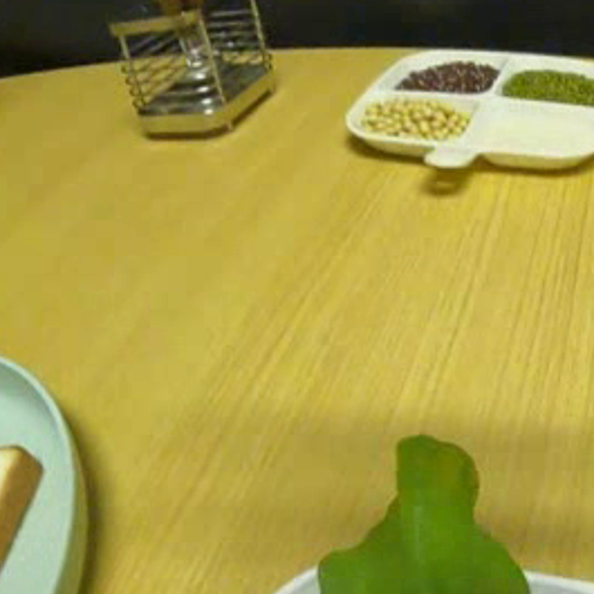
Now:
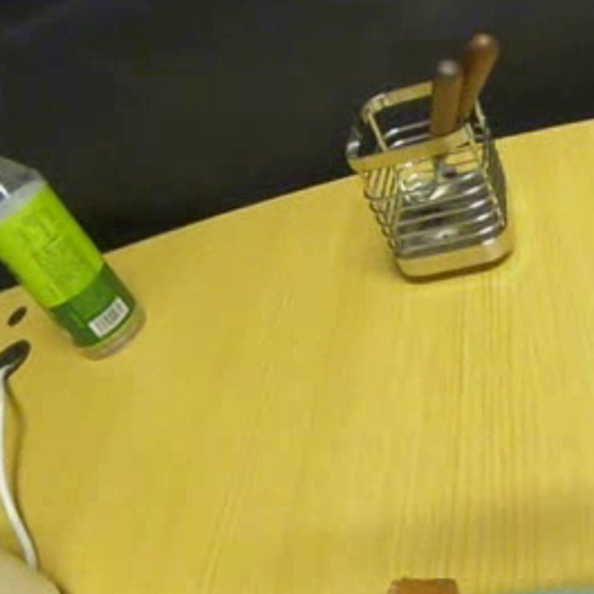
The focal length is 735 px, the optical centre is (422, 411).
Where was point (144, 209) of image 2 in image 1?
[43, 50]
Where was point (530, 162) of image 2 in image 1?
[329, 68]
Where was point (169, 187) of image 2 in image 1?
[66, 36]
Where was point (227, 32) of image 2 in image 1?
out of view
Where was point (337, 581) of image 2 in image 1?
out of view
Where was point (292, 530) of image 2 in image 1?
out of view
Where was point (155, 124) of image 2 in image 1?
out of view
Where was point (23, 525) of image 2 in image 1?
out of view
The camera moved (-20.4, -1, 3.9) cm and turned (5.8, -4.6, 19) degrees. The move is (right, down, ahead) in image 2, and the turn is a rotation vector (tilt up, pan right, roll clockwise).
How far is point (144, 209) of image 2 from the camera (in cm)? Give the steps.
In image 1: (43, 50)
Lens distortion: too large to triangulate
Depth by eye ≈ 66.2 cm
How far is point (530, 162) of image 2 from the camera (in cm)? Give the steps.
In image 1: (329, 68)
Lens distortion: too large to triangulate
Depth by eye ≈ 53.1 cm
